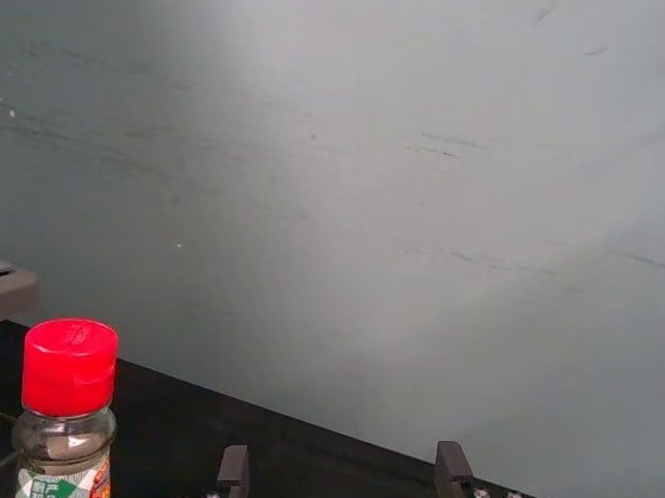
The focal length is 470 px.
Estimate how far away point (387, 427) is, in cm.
73.8
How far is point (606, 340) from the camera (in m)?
0.631
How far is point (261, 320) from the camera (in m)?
0.737
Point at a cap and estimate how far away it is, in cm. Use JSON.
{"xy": [70, 353], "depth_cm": 15.0}
